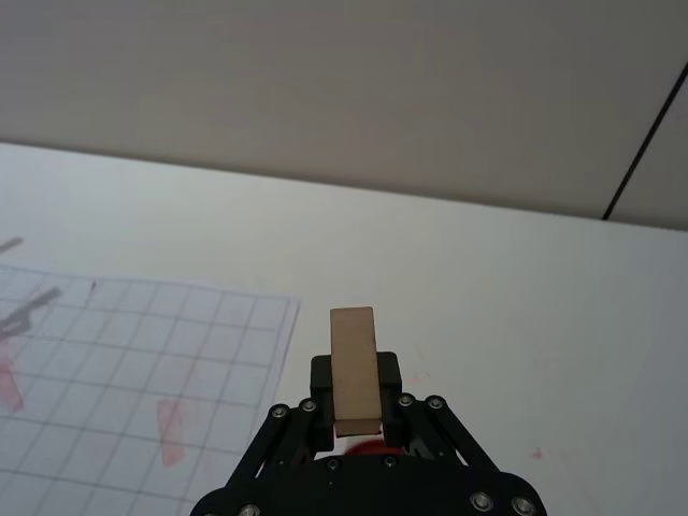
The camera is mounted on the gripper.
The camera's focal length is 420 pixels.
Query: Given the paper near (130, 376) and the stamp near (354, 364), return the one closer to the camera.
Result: stamp
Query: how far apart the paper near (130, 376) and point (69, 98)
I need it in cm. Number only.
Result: 29.2
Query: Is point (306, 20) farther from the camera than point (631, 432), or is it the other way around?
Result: point (306, 20)
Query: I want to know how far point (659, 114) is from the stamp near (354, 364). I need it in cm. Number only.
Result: 31.3
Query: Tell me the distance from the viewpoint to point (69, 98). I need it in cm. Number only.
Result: 40.7
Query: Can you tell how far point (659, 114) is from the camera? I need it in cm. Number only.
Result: 31.1
